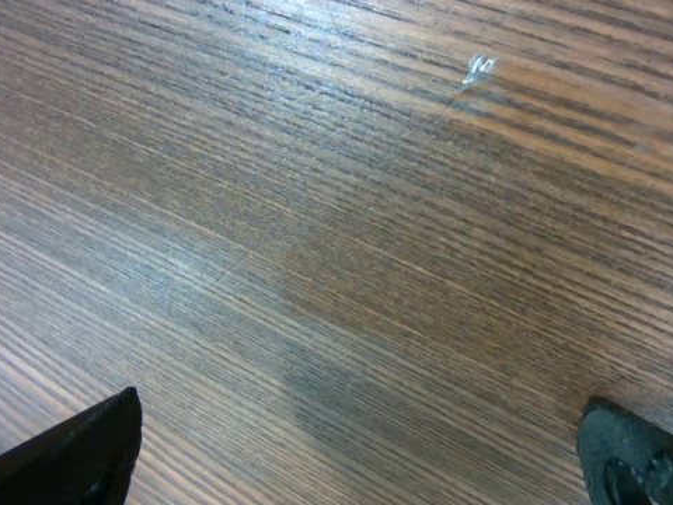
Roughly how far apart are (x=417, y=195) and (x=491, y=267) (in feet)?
0.071

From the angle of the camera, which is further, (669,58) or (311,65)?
(311,65)

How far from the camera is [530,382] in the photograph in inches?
3.82

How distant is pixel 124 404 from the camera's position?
91mm

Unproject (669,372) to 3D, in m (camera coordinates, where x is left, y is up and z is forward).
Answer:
(-0.065, -0.023, 0.085)

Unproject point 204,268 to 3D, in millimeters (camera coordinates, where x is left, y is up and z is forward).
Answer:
(36, -4, 127)

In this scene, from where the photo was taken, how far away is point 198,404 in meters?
0.144

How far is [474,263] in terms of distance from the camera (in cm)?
9.5

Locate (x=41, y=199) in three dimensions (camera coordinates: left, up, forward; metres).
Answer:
(0.092, 0.017, 0.147)

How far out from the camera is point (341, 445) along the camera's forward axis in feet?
0.409

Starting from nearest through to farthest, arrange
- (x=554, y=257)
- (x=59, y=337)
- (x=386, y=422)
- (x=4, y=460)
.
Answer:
(x=4, y=460), (x=554, y=257), (x=386, y=422), (x=59, y=337)

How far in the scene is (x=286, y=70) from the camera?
0.100 m

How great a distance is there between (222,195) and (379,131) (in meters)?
0.045

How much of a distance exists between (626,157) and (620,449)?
52 millimetres

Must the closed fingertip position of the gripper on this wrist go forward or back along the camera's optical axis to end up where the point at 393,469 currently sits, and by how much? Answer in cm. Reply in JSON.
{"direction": "forward", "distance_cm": 2.5}

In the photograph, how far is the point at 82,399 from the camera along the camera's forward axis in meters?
0.170

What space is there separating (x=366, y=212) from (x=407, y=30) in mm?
38

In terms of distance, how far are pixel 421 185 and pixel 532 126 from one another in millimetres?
24

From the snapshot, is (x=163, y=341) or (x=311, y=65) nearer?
(x=311, y=65)

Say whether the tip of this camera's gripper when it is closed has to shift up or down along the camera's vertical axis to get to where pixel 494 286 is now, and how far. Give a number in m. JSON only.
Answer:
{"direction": "up", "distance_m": 0.027}

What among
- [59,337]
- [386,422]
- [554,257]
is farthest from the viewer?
[59,337]

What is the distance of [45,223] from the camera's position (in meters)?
0.149

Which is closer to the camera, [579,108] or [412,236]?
[579,108]

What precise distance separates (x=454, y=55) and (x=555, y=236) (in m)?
0.040

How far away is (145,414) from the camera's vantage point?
0.157m

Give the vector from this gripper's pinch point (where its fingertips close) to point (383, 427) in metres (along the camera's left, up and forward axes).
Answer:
(-0.007, -0.011, 0.022)

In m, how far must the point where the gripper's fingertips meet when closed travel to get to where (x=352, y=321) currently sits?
0.024
